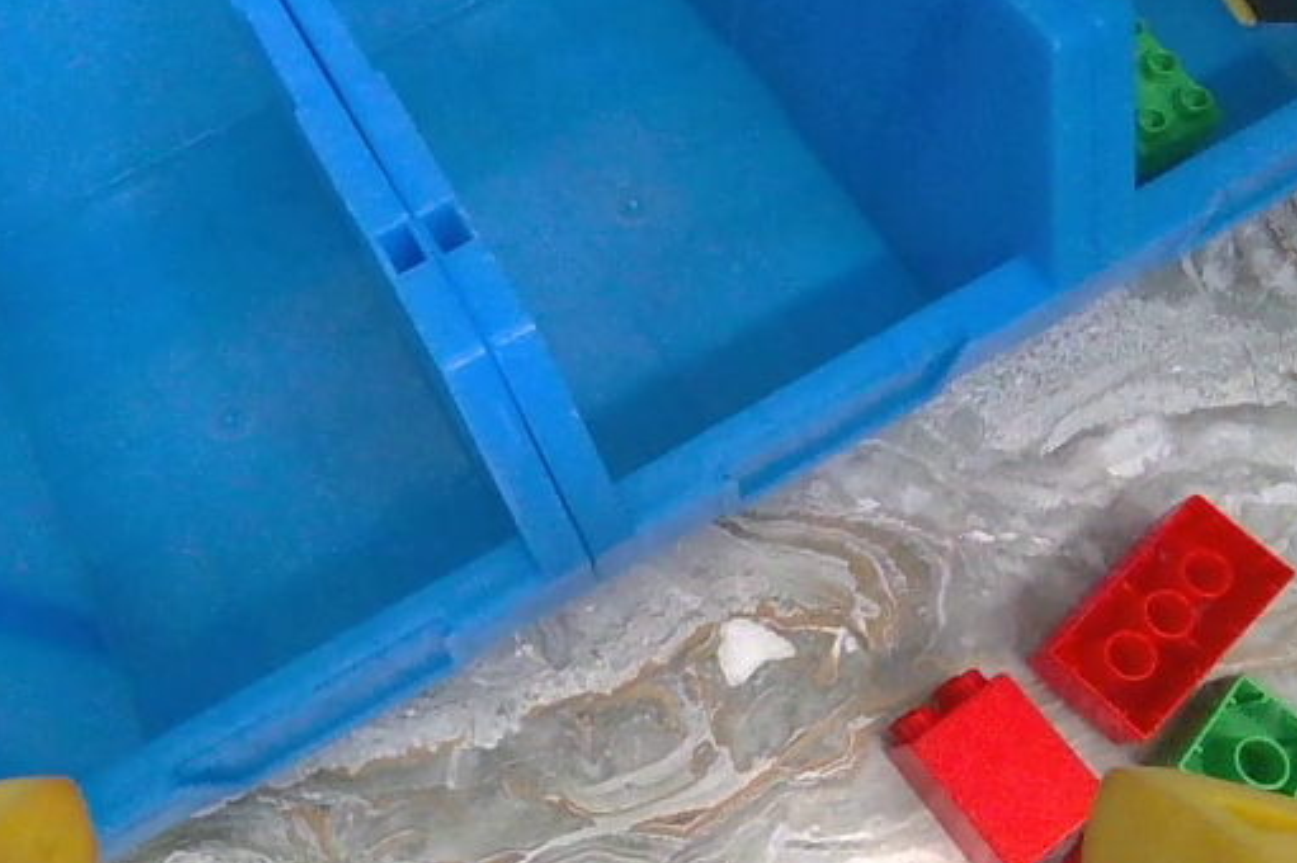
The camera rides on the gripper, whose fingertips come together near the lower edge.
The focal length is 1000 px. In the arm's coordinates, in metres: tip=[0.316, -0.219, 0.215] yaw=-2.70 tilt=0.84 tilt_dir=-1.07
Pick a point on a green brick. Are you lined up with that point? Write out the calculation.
Green brick: pixel (1257, 744)
Spot straight below the gripper: (636, 854)
Error right in the picture ≈ 0.160 m
Error up in the picture ≈ 0.025 m
Picture right, in the arm's axes = (cos(yaw), sin(yaw)) = (cos(-2.70), sin(-2.70)) = (-0.904, -0.427)
Picture up, in the arm's axes = (-sin(yaw), cos(yaw)) = (0.427, -0.904)
Move = error right · picture right + error up · picture up = 0.160 · (-0.904, -0.427) + 0.025 · (0.427, -0.904) = (-0.134, -0.091) m
Target = tip + move = (0.316, -0.219) + (-0.134, -0.091) = (0.182, -0.310) m
Distance to move = √((-0.134)² + (-0.091)²) = 0.162 m
Lined up (within 0.02 m)? 0.162 ≥ 0.02, so no
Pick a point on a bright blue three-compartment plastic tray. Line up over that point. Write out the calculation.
Bright blue three-compartment plastic tray: pixel (288, 252)
Spot straight below the gripper: (636, 854)
Error right in the picture ≈ -0.115 m
Error up in the picture ≈ 0.194 m
Picture right, in the arm's axes = (cos(yaw), sin(yaw)) = (cos(-2.70), sin(-2.70)) = (-0.904, -0.427)
Picture up, in the arm's axes = (-sin(yaw), cos(yaw)) = (0.427, -0.904)
Move = error right · picture right + error up · picture up = -0.115 · (-0.904, -0.427) + 0.194 · (0.427, -0.904) = (0.187, -0.126) m
Target = tip + move = (0.316, -0.219) + (0.187, -0.126) = (0.503, -0.345) m
Distance to move = √(0.187² + (-0.126)²) = 0.225 m
Lined up before moving (within 0.02 m)? 0.225 ≥ 0.02, so no
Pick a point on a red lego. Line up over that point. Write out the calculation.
Red lego: pixel (1145, 638)
Spot straight below the gripper: (636, 854)
Error right in the picture ≈ 0.138 m
Error up in the picture ≈ 0.052 m
Picture right, in the arm's axes = (cos(yaw), sin(yaw)) = (cos(-2.70), sin(-2.70)) = (-0.904, -0.427)
Picture up, in the arm's axes = (-sin(yaw), cos(yaw)) = (0.427, -0.904)
Move = error right · picture right + error up · picture up = 0.138 · (-0.904, -0.427) + 0.052 · (0.427, -0.904) = (-0.103, -0.106) m
Target = tip + move = (0.316, -0.219) + (-0.103, -0.106) = (0.213, -0.325) m
Distance to move = √((-0.103)² + (-0.106)²) = 0.148 m
Lined up before moving (within 0.02 m)? 0.148 ≥ 0.02, so no
